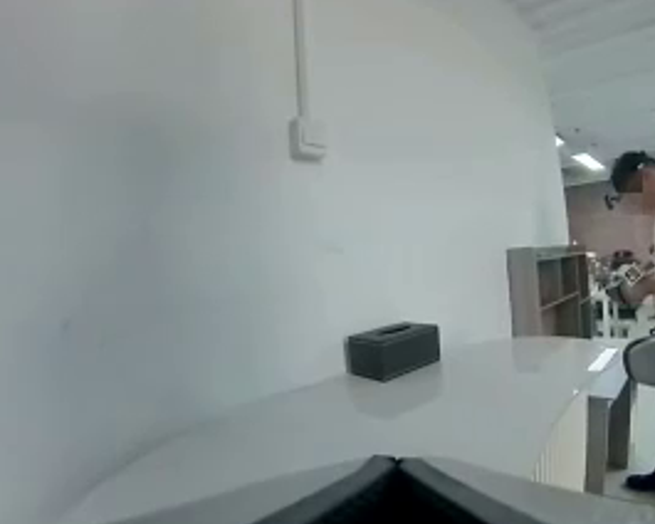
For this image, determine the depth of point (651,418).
About 189.6 cm.
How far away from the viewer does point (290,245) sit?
About 86.2 cm.
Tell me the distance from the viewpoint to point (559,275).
About 162.8 cm.
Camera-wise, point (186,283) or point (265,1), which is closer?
Point (186,283).
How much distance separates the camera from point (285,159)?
About 87.3 cm.
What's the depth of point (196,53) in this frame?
About 75.2 cm.
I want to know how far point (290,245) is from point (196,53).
About 47.4 cm.
